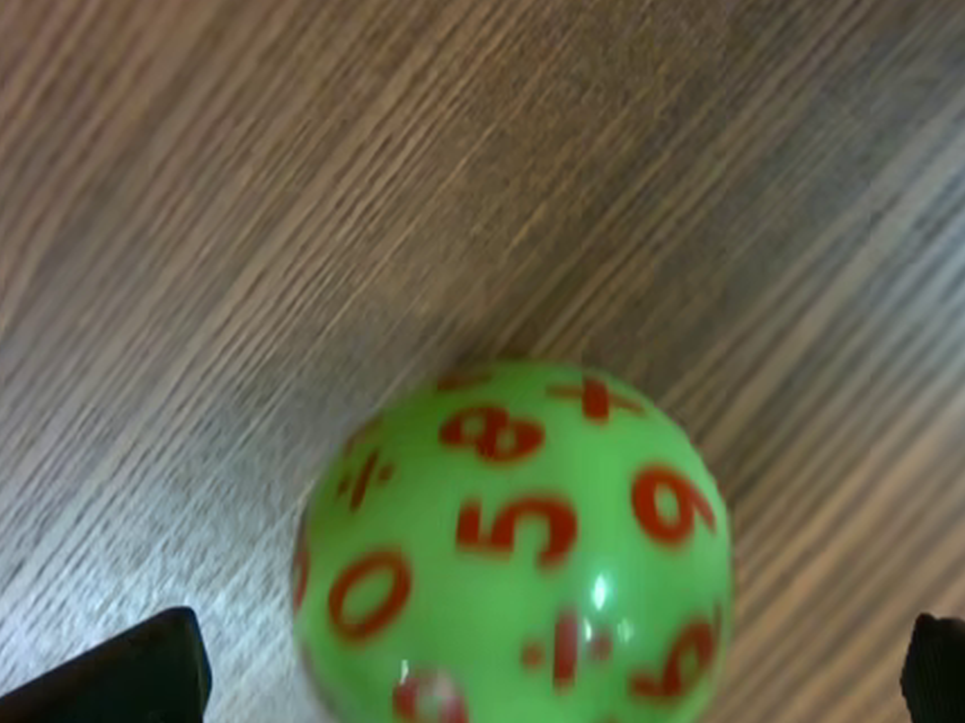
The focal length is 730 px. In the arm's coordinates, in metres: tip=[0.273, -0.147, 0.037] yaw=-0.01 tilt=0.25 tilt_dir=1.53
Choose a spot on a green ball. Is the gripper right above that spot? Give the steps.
Green ball: pixel (515, 564)
Spot straight below the gripper: (573, 646)
Gap right in the picture ≈ -0.007 m
Gap up in the picture ≈ 0.017 m
Picture right, in the arm's axes = (cos(yaw), sin(yaw)) = (cos(-0.01), sin(-0.01)) = (1.000, -0.010)
Picture up, in the arm's axes = (-sin(yaw), cos(yaw)) = (0.010, 1.000)
Move = gap right · picture right + gap up · picture up = -0.007 · (1.000, -0.010) + 0.017 · (0.010, 1.000) = (-0.007, 0.017) m
Target = tip + move = (0.273, -0.147) + (-0.007, 0.017) = (0.266, -0.130) m
Length of the move = √((-0.007)² + 0.017²) = 0.018 m
Lined up (within 0.02 m)? 0.018 < 0.02, so yes
